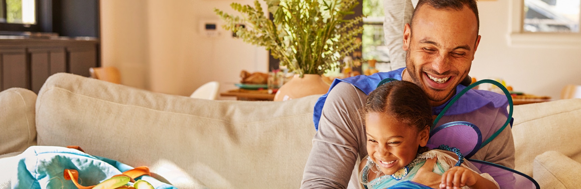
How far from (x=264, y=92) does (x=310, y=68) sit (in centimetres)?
129

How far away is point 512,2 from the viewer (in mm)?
5305

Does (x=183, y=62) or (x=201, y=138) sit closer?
(x=201, y=138)

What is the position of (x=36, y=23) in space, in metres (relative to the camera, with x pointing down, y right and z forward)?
(-0.68, -2.41, 4.53)

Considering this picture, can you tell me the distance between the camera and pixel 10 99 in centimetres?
154

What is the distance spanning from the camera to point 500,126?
119 cm

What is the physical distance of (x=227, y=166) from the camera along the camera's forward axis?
1503 mm

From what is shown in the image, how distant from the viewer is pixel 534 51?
208 inches

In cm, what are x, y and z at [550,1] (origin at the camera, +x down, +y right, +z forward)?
(-104, 293, 537)

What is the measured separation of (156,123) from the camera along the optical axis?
1552 mm

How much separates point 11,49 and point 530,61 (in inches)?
197

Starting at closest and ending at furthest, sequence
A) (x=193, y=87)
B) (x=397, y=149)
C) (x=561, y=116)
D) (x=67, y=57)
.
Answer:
(x=397, y=149)
(x=561, y=116)
(x=67, y=57)
(x=193, y=87)

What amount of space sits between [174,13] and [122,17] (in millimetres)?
892

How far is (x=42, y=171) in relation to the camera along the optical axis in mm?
1327

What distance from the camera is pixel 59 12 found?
15.6 feet

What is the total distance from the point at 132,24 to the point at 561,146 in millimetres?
4800

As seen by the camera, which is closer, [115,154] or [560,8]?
[115,154]

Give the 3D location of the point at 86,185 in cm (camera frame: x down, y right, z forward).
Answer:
(26, -59, 138)

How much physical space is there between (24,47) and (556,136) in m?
3.46

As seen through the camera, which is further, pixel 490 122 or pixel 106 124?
pixel 106 124

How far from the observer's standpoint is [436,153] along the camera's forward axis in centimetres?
102

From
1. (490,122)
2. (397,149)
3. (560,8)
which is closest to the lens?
(397,149)

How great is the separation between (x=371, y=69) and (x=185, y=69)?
3290 millimetres
